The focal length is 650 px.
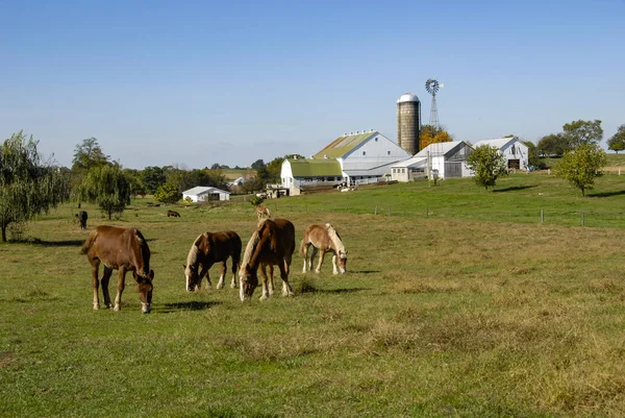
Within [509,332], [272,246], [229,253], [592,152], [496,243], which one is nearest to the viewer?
[509,332]

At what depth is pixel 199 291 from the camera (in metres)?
18.4

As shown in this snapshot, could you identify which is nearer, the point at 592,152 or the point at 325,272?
the point at 325,272

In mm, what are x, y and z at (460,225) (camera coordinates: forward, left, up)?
(43125, -9893, -1111)

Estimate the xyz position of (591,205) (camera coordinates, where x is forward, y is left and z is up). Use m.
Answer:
(56.41, -24.29, 0.27)

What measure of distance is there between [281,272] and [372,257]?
1167cm

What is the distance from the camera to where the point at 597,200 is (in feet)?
202

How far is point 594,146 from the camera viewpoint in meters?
69.5

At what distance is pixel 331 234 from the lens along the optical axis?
883 inches

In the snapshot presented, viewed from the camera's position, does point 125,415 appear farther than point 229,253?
No

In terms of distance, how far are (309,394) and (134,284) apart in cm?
1479

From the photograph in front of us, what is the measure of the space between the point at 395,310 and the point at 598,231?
25.9 meters

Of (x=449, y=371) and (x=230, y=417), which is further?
(x=449, y=371)

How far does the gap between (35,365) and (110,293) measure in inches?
367

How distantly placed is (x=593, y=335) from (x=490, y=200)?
58924 millimetres

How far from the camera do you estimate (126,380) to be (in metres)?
9.15

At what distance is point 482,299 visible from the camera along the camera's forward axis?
15.3 m

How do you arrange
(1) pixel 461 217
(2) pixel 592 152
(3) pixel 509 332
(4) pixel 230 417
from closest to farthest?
1. (4) pixel 230 417
2. (3) pixel 509 332
3. (1) pixel 461 217
4. (2) pixel 592 152

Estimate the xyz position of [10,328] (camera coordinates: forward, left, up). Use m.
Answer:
(13.35, 6.22, -2.47)

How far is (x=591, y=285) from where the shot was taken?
16547 millimetres

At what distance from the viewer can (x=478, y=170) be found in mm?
79750

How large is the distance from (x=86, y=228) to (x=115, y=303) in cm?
3916

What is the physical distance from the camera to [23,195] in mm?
39531
